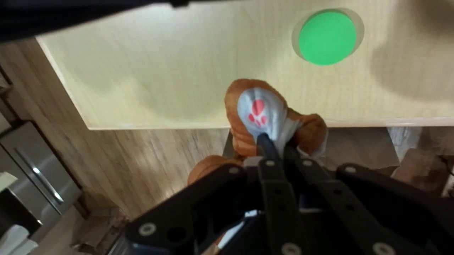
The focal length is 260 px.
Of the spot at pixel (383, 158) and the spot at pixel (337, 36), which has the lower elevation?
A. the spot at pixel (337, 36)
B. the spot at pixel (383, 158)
A
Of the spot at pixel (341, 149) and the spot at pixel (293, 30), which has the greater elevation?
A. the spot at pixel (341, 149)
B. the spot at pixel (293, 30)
A
